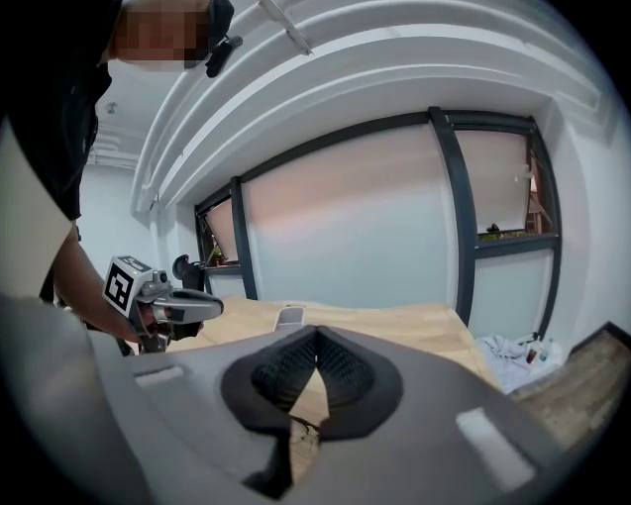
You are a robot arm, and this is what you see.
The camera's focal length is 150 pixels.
Query: Compute the norm of the vector from the case at pixel (x=289, y=317) to the point at (x=326, y=191). Answer in centimetres.
Result: Somewhere around 85.0 cm.
Query: Compute the norm of the vector from the point at (x=236, y=305) to the point at (x=346, y=161). Answer in centimetres.
Result: Somewhere around 118.7 cm.
Query: Compute the norm of the vector from the point at (x=265, y=127) to the point at (x=411, y=140). Answer in centimetres.
Result: Somewhere around 93.6 cm.
Query: Compute the norm of the vector from the point at (x=260, y=173) to the point at (x=306, y=275). Answer in centimetres.
Result: Somewhere around 98.8 cm.
Query: At what distance from the camera does the point at (x=411, y=140) appear, in centimetres?
Result: Looks like 72.2 cm.
